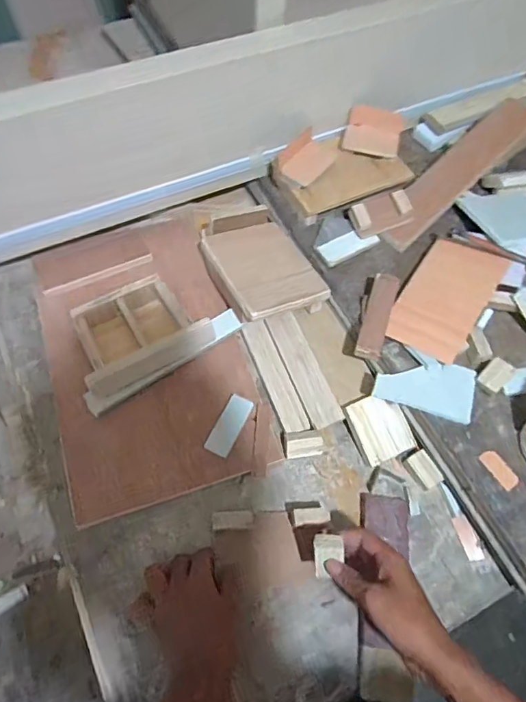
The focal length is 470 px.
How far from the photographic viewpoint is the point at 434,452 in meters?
0.577

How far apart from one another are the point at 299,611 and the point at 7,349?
49.2 cm

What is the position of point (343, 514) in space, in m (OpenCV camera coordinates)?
(0.095, 0.195, 0.565)

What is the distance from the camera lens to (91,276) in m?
0.649

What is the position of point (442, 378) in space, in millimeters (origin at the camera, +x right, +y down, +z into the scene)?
(221, 33, 581)

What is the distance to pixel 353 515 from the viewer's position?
0.564 meters

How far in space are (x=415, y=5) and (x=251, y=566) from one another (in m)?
1.148

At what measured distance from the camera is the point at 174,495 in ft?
1.838

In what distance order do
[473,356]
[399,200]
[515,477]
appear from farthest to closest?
[399,200], [473,356], [515,477]

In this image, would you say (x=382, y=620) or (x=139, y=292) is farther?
(x=139, y=292)

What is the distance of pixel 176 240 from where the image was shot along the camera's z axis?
69.0 centimetres

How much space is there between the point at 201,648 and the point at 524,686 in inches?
46.22

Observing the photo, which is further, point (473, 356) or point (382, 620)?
point (473, 356)

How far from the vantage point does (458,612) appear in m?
0.525

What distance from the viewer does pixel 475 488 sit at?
538 mm

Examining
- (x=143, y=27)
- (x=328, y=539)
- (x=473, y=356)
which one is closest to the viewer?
(x=328, y=539)

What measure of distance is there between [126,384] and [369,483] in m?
0.323

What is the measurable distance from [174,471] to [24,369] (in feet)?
0.813

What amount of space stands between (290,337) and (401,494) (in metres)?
0.243

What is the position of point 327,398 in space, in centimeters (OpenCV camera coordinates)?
(8.3, 6.1, 60.1)

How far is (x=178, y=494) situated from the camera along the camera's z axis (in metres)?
0.561

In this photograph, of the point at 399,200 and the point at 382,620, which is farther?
the point at 399,200

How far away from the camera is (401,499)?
1.868 ft
